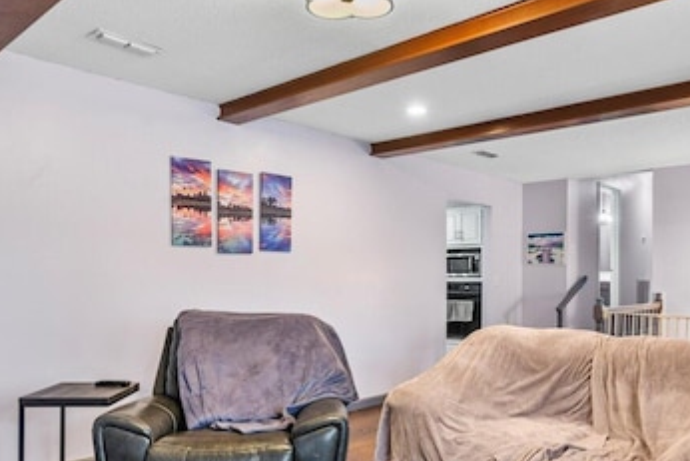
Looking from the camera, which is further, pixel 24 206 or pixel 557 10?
pixel 24 206

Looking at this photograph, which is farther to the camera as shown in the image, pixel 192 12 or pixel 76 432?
pixel 76 432

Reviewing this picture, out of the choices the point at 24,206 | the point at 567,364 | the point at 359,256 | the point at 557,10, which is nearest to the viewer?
the point at 557,10

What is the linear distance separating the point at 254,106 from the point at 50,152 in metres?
1.23

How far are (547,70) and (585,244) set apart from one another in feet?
14.5

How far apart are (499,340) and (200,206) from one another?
2.20 meters

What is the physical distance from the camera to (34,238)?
3541 mm

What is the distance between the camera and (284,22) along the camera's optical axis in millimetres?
3011

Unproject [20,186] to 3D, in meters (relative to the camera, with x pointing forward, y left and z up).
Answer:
(3.51, 1.76, 0.23)

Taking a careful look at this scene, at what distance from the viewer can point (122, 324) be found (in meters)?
3.85

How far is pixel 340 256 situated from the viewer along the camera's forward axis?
5.19m

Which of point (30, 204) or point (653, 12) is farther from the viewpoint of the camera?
point (30, 204)

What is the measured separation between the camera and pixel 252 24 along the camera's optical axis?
304 centimetres

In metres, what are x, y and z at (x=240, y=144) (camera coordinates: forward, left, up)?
(4.56, 0.74, 0.60)

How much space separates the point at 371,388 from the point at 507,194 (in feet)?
10.1

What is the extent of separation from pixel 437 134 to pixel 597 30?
86.7 inches

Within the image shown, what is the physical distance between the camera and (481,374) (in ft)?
10.3

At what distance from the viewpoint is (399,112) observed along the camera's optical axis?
14.8 ft

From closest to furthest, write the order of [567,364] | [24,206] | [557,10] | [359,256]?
[557,10]
[567,364]
[24,206]
[359,256]

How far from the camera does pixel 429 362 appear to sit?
19.8 feet

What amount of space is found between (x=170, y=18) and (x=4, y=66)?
3.73ft

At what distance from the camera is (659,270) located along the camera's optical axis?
6492 mm

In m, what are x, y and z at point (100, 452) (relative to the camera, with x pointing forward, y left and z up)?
(2.54, 1.00, -0.92)
